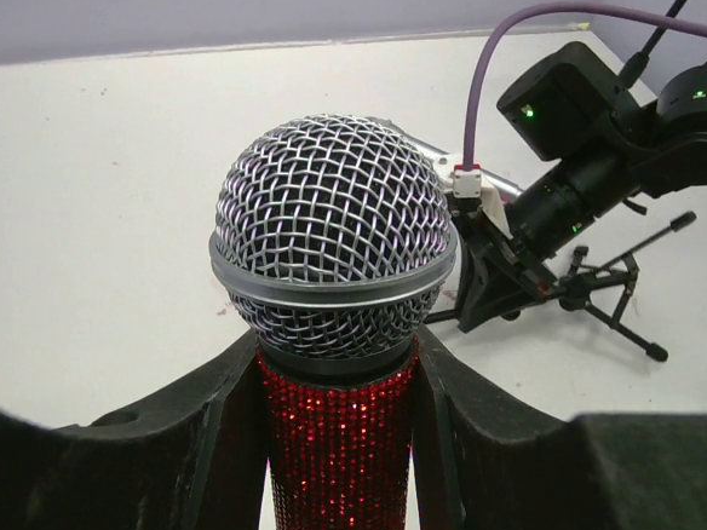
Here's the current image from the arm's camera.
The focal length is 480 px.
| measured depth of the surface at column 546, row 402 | 46.8 centimeters. |
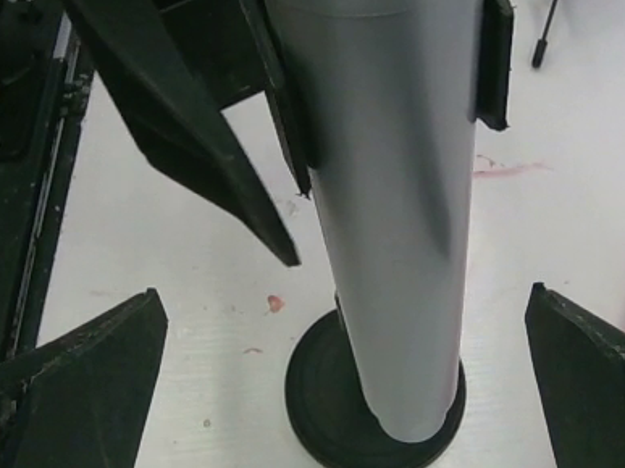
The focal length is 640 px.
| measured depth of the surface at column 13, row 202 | 49.6 centimeters. |
